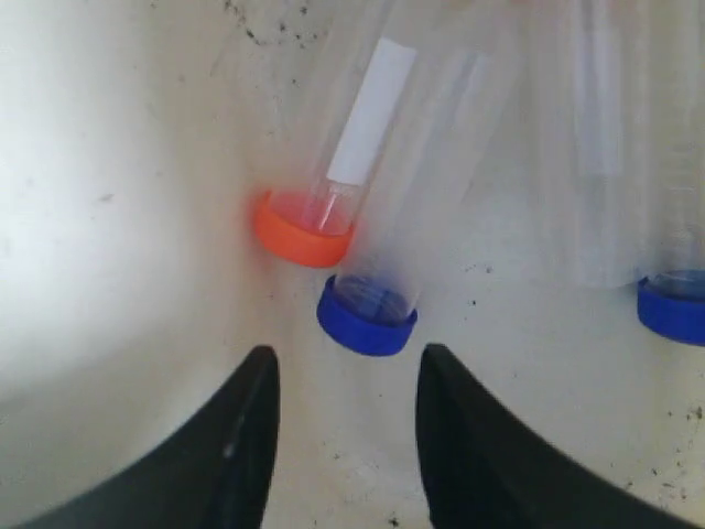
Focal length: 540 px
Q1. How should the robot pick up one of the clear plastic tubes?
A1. Grip it gently around its sides so it isn't crushed.

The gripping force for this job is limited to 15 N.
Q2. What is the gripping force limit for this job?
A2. 15 N

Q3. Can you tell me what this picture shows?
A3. Clear plastic tubes, some with blue or orange caps, lie on a pale, speckled surface in front of two dark gripper fingers.

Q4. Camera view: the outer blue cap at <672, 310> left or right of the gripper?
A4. Right.

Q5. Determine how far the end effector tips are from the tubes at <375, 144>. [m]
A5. Approximately 0.096 m.

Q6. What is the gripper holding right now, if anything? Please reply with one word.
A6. Nothing

